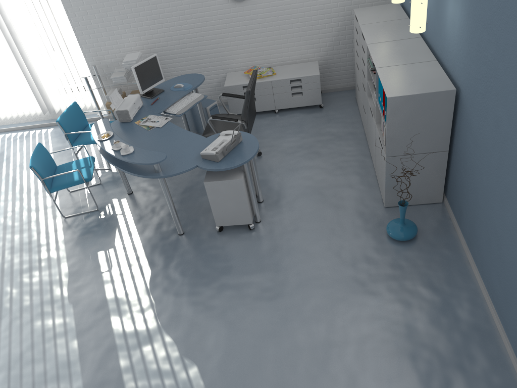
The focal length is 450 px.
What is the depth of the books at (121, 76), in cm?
601.4
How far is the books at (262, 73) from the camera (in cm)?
586.4
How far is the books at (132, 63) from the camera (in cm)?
588.3
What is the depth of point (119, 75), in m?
5.97
